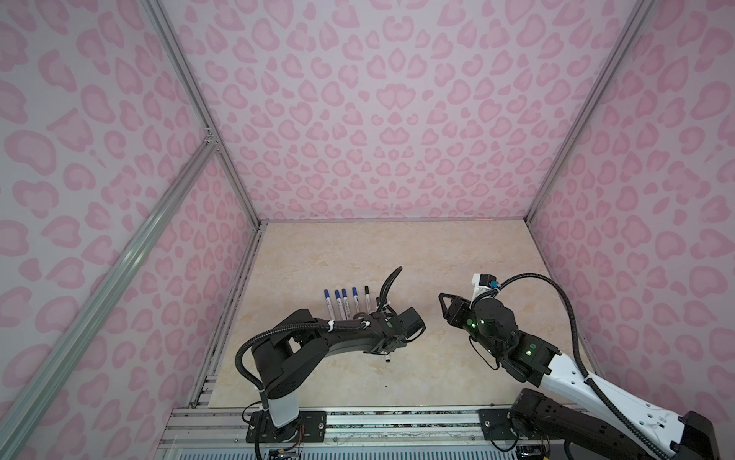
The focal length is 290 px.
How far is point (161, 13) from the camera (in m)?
0.701
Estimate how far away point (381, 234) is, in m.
1.195
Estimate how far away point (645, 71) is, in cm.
72.8
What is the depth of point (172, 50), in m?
0.752
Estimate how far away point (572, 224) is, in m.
1.011
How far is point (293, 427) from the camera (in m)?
0.651
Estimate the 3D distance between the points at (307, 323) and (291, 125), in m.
0.709
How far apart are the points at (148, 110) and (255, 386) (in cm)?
70.6
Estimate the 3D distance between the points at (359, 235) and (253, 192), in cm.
45.9
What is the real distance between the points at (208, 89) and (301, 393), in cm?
92.9
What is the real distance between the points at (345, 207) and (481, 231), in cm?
57.9
